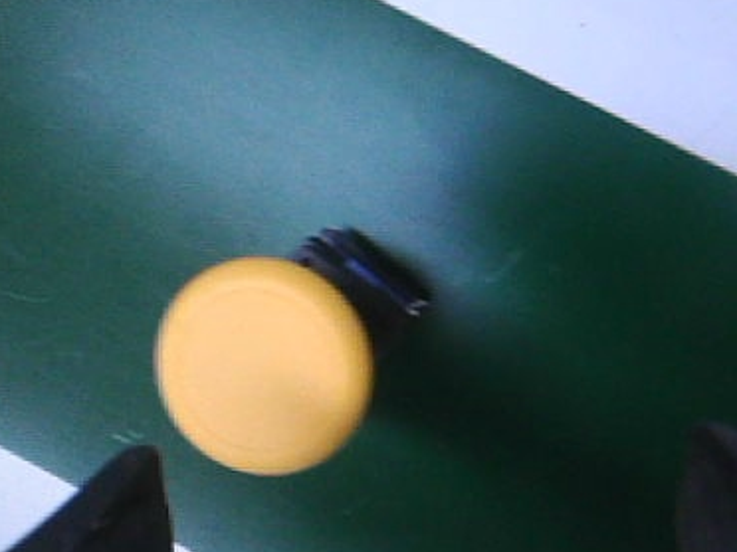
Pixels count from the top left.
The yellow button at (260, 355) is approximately 0.037 metres in width.
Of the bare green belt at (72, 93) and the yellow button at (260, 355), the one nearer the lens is the yellow button.
